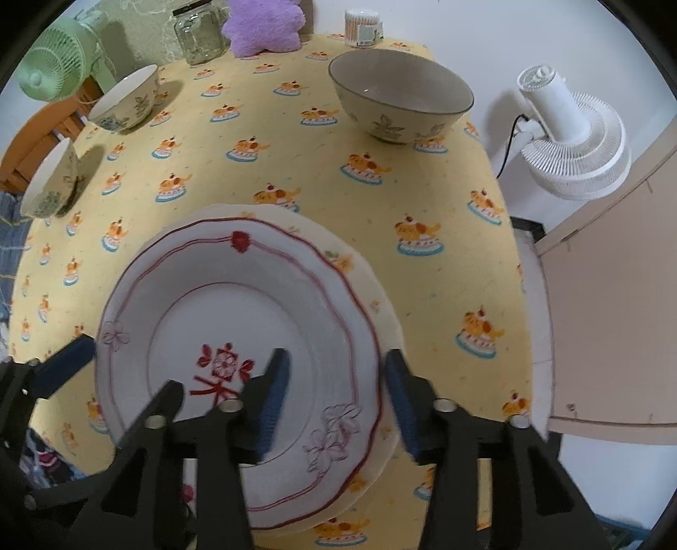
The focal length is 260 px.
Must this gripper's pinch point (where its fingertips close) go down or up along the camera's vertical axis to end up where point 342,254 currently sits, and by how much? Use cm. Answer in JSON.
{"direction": "up", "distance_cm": 5.5}

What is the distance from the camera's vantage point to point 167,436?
0.06 metres

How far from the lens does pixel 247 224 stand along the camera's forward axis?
13.6 centimetres

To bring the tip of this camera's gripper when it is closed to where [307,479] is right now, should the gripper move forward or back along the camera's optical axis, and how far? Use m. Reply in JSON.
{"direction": "back", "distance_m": 0.024}

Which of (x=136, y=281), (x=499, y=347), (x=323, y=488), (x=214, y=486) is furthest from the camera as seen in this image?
(x=499, y=347)

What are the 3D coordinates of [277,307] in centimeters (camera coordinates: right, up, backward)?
(-3.3, -1.0, -14.3)

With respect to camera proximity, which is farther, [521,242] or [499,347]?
[521,242]

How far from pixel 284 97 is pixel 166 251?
0.23 m

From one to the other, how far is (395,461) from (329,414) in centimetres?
7.4

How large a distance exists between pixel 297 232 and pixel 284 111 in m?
0.19

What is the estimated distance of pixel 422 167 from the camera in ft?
0.69

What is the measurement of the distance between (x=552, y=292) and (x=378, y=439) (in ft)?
4.08

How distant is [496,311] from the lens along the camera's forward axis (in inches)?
6.91

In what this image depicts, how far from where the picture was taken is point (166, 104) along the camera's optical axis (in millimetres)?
249

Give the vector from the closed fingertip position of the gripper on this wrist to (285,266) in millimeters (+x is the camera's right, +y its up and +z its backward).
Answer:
(-27, 49, -4)

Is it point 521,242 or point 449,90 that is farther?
point 521,242

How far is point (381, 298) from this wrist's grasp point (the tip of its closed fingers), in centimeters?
3.9

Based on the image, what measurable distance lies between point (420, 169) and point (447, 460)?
0.734ft

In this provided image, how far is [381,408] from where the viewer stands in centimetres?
11.0

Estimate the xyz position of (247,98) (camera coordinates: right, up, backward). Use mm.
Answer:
(-108, 232, -240)

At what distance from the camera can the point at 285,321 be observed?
0.467 ft

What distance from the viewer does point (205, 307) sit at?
14.6 centimetres

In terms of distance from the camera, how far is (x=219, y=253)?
5.45 inches

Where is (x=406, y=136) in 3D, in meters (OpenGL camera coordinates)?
(0.056, 0.123, -0.178)

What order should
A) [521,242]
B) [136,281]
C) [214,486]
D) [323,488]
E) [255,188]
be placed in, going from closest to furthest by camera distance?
[214,486], [323,488], [136,281], [255,188], [521,242]

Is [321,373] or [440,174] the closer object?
[321,373]

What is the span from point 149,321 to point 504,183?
3.369ft
